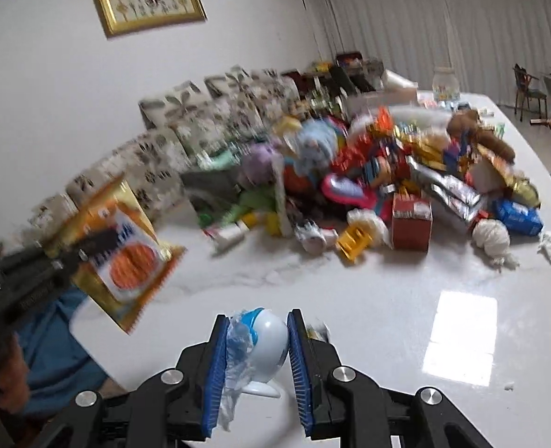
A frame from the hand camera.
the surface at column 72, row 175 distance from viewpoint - 128.1 cm
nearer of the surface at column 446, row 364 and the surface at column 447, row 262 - The surface at column 446, row 364
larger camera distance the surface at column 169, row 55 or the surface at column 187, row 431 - The surface at column 169, row 55
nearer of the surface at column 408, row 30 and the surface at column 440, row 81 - The surface at column 440, row 81
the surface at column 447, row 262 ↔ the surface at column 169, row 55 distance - 220.9 cm
